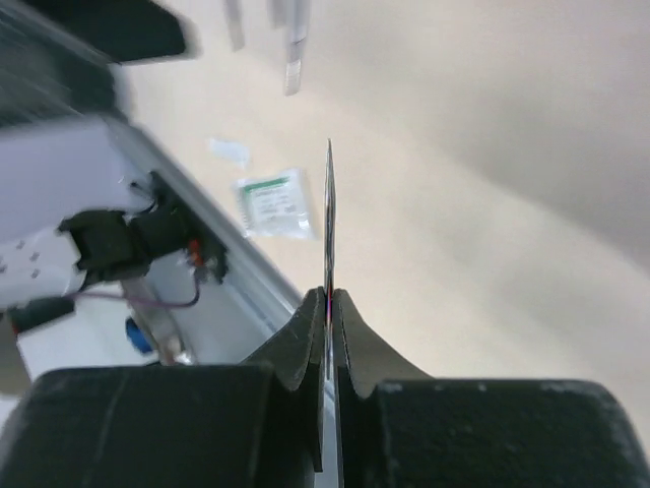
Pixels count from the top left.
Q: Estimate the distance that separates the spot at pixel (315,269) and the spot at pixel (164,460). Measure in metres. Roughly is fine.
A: 0.30 metres
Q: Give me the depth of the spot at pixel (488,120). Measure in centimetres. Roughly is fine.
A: 17 centimetres
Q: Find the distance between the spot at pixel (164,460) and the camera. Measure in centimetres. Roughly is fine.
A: 3 centimetres
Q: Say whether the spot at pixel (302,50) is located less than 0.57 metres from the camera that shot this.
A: Yes
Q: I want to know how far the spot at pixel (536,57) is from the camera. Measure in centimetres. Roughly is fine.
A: 15 centimetres
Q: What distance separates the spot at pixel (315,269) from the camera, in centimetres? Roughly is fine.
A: 33 centimetres
